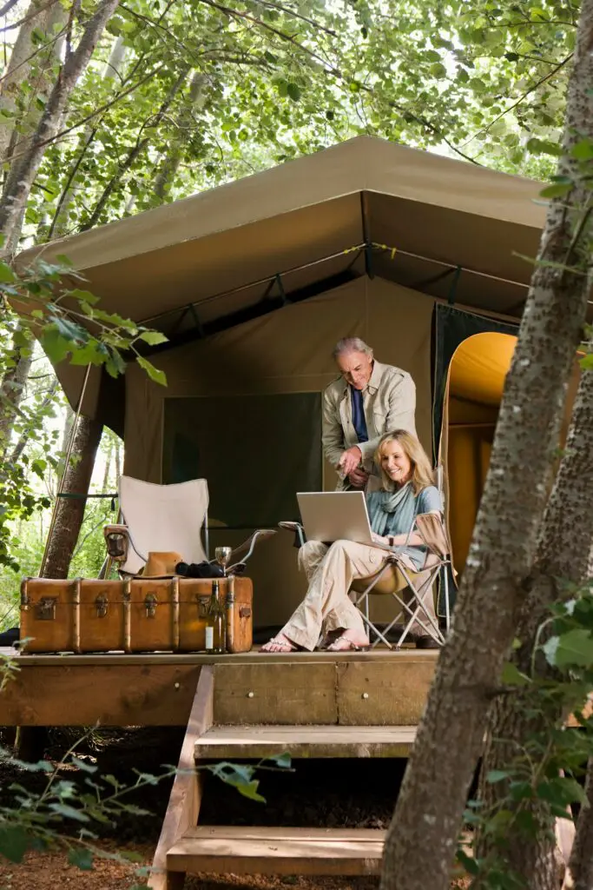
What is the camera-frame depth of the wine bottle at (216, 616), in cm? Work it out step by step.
Edges: (215, 578), (215, 653)
True span across the view: about 27.7 cm
Span in the image = 653 - 578 = 75 px
Focal length: about 900 px
Distance from the camera = focal length * true span / span in the image = 900 * 27.7 / 75 = 332.4 cm
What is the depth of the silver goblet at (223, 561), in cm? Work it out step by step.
Edges: (230, 547), (223, 575)
True span across the view: about 12.4 cm
Span in the image = sqrt((230 - 223)^2 + (575 - 547)^2) = 29 px
Distance from the camera = focal length * true span / span in the image = 900 * 12.4 / 29 = 384.8 cm
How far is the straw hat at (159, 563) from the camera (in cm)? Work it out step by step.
Edges: (145, 562), (182, 561)
True span across the view: about 15.2 cm
Span in the image = sqrt((182 - 145)^2 + (562 - 561)^2) = 37 px
Distance from the camera = focal length * true span / span in the image = 900 * 15.2 / 37 = 369.7 cm
